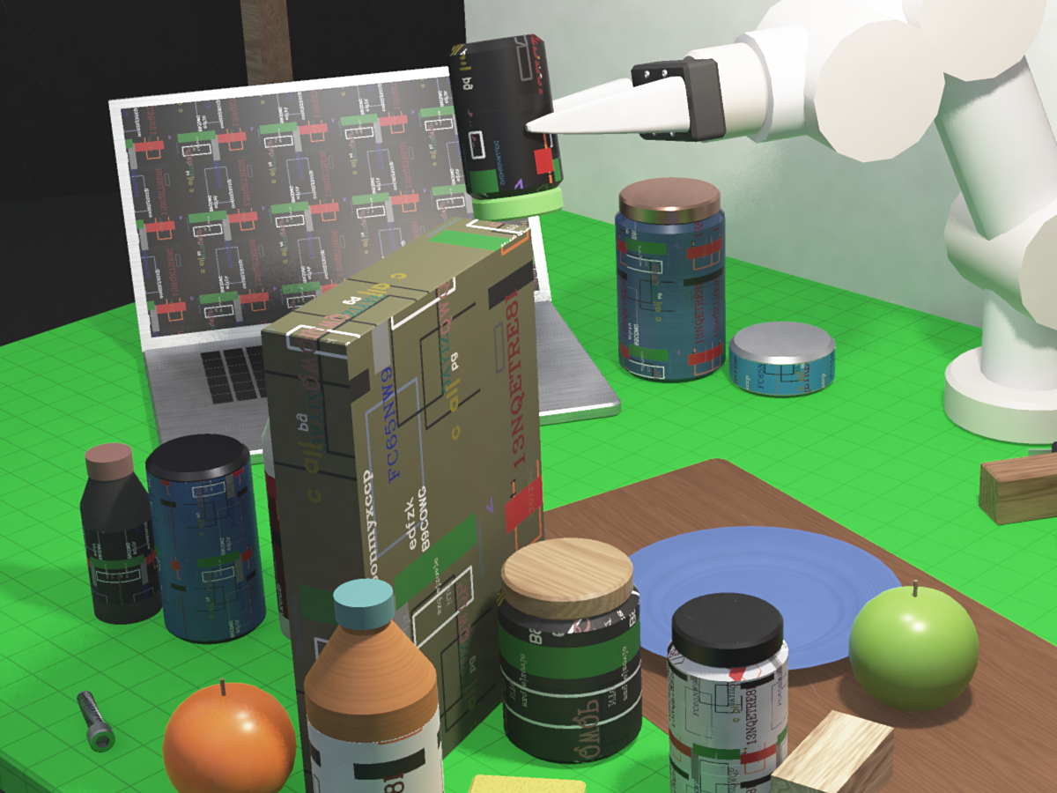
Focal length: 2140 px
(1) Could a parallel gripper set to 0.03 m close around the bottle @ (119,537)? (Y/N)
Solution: N
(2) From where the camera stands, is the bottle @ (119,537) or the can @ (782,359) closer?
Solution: the bottle
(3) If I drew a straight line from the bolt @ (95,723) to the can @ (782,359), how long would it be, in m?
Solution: about 0.7 m
